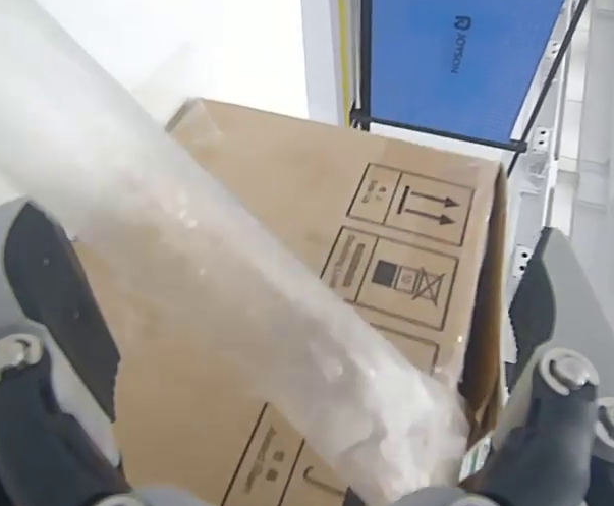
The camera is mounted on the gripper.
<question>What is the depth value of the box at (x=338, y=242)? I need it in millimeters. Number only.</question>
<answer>194</answer>
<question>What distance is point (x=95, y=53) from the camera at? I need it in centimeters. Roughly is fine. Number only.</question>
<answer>18</answer>
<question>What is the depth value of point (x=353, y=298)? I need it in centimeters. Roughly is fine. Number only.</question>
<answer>18</answer>
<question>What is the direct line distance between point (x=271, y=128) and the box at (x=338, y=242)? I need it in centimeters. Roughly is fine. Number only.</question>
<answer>8</answer>
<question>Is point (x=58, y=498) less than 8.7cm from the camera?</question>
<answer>Yes.</answer>
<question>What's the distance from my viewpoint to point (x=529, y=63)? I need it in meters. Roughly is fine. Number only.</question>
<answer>2.45</answer>
